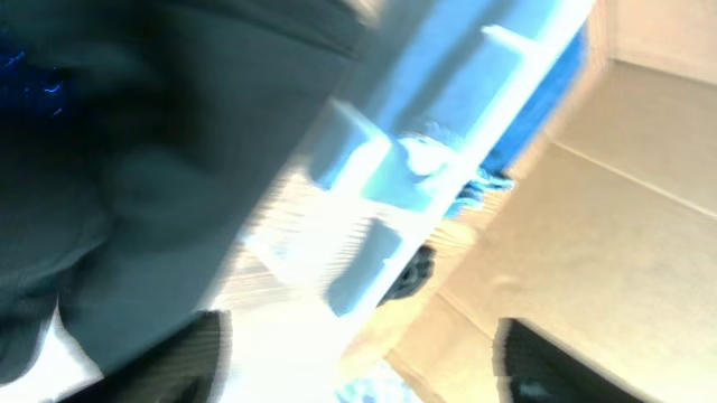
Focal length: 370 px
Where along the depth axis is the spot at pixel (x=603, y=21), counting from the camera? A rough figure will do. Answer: ~20 inches
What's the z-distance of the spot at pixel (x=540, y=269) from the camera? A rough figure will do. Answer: ~28 inches
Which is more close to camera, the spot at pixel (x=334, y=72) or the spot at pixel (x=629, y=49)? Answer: the spot at pixel (x=334, y=72)
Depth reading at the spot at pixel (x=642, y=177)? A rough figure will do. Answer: ~25 inches
